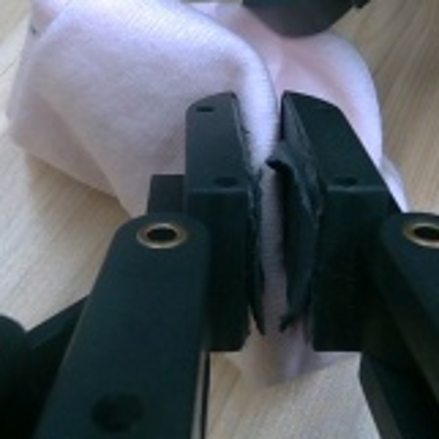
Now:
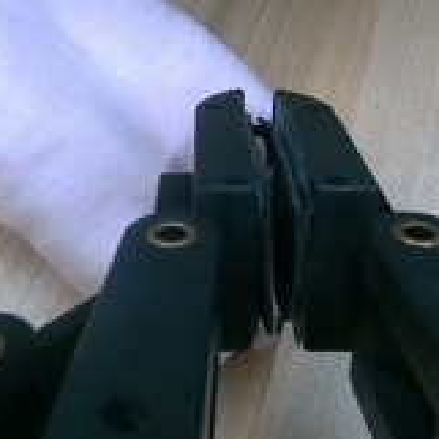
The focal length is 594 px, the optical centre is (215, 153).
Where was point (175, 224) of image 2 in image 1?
on the gripper
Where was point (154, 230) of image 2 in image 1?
on the gripper
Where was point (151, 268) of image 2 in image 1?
on the gripper
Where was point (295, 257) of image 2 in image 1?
on the gripper
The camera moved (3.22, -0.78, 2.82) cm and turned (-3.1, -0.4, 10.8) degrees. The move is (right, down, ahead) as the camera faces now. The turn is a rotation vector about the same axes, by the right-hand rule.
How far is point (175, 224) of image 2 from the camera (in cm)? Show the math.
In image 1: it moves with the camera, so can't triangulate
Depth by eye ≈ 7.3 cm
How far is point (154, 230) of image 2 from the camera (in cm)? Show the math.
In image 1: it moves with the camera, so can't triangulate
Depth by eye ≈ 7.2 cm
